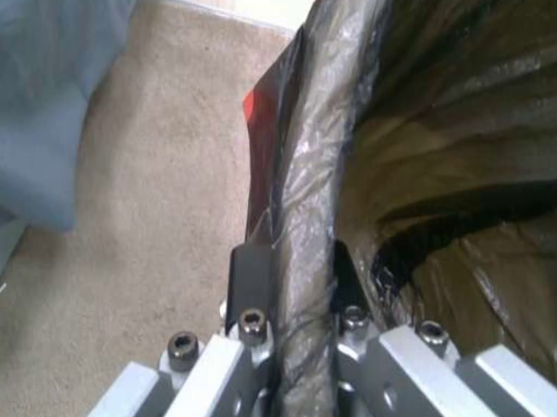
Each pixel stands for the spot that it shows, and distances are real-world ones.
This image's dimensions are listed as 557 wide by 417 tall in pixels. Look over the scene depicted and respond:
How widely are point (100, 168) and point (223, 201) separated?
0.609ft

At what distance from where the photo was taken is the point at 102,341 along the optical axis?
1.267 ft

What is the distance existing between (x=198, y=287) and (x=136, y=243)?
9.6 centimetres

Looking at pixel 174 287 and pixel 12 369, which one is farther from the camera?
pixel 174 287

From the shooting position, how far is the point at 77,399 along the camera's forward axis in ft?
1.146

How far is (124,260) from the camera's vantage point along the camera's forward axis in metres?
0.444

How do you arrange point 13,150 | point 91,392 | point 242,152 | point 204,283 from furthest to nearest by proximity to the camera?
point 242,152, point 204,283, point 91,392, point 13,150

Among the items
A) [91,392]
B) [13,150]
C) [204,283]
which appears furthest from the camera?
[204,283]

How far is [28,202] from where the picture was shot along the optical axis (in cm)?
28.2

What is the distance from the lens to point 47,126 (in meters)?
0.320

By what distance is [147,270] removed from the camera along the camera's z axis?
1.466ft

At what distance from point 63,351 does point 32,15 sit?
25.6 cm

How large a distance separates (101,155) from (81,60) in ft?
0.572

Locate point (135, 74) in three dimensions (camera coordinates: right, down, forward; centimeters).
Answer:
(-26.2, -18.4, 63.8)

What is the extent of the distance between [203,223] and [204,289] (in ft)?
0.268

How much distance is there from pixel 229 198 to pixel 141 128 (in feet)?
0.574

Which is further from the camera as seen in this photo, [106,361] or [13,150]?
[106,361]

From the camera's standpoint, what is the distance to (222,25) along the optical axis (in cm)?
80.0

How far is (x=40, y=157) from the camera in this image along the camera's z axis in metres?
0.302

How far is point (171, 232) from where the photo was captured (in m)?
0.485

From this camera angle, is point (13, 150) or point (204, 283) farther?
point (204, 283)

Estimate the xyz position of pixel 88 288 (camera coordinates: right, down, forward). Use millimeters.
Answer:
(-231, 73, 414)

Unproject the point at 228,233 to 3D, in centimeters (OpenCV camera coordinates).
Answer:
(-7.2, 2.7, 51.0)
